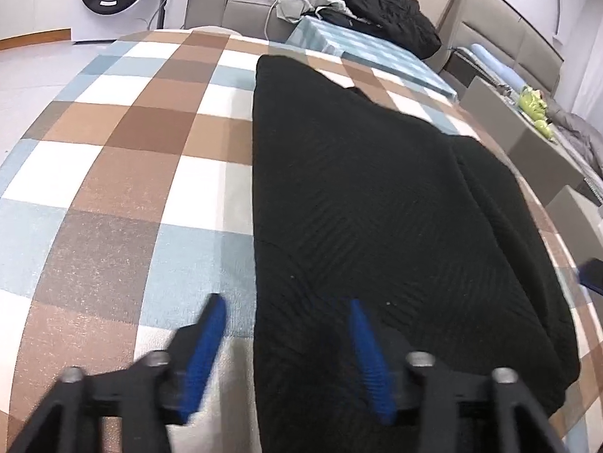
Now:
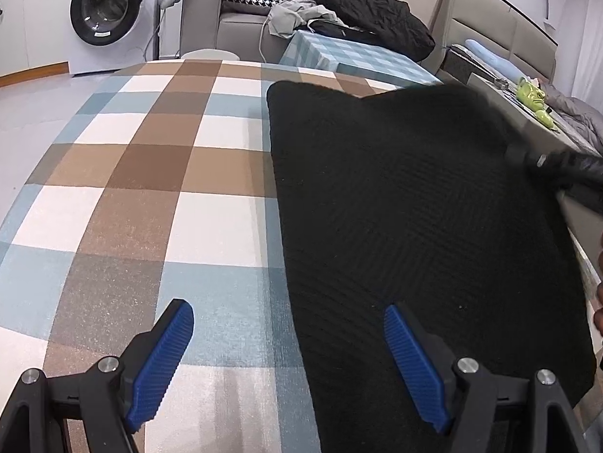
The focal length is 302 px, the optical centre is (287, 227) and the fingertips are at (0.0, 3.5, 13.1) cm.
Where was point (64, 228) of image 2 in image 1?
[58, 183]
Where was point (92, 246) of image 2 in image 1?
[86, 202]
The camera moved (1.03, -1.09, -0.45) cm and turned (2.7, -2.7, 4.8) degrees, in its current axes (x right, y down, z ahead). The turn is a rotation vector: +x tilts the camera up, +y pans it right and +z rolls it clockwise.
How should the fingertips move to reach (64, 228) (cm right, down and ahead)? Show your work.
Match in image 1: (58, 183)
Lens distortion: too large to triangulate
Estimated depth: about 19.1 cm
Right of the camera: about -17.7 cm
Down from the camera: about 0.1 cm
From the fingertips = (right, down, depth) - fingertips = (-17.7, 0.1, 19.1) - (0.0, 3.5, 13.1) = (-17.7, -3.4, 6.0) cm
Is that point where the fingertips would close? no
